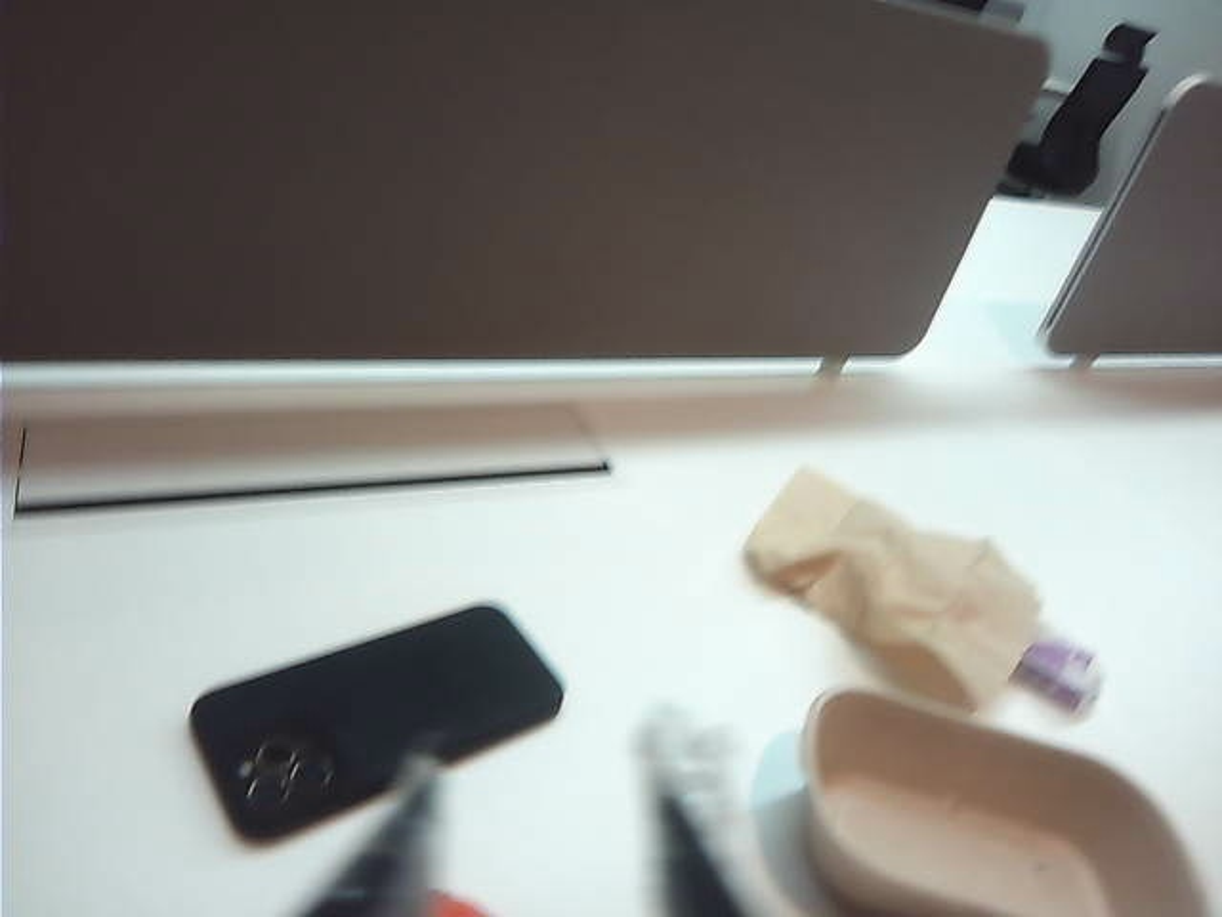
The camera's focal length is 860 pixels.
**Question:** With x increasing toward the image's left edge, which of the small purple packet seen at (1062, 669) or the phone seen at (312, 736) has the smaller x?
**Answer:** the small purple packet

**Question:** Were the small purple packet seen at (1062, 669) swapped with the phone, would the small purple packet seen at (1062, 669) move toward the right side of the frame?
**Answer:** no

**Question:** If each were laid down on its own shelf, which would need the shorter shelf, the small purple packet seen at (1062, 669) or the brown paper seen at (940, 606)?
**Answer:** the small purple packet

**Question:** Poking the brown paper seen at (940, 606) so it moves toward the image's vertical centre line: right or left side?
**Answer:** right

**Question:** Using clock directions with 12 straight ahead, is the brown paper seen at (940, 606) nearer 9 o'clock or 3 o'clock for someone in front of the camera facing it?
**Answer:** 9 o'clock

